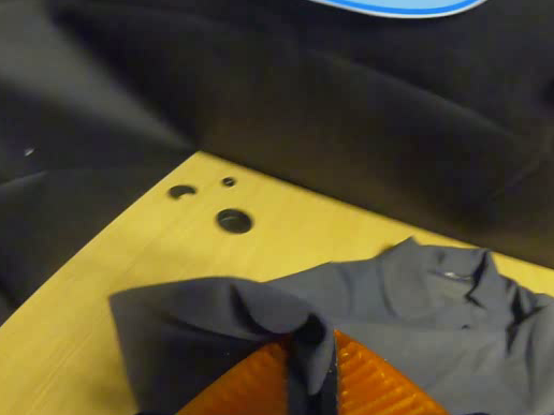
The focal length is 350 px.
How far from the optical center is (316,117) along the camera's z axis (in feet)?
1.337

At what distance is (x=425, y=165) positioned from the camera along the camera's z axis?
1.337 ft

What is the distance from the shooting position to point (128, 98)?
460mm

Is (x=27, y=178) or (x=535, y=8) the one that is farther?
(x=27, y=178)

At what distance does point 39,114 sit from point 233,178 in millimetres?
347

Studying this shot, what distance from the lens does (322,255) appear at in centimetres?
45.3

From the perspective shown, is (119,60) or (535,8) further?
(119,60)

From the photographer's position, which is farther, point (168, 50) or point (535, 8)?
point (168, 50)

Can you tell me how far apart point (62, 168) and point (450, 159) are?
585mm

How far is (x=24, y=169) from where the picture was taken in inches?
18.27

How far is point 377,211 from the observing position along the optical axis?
20.08 inches

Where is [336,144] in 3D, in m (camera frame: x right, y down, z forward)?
(0.077, -0.093, 0.433)

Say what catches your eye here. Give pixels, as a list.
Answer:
- shirt (477,328)
- table (58,350)
- sleeve (187,317)

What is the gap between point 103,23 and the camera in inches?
14.23

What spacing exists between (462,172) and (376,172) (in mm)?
117

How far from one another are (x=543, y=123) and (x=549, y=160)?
61 mm

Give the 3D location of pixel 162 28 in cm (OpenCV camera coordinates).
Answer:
(-14.8, -24.5, 35.3)

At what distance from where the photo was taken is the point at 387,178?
1.481 feet
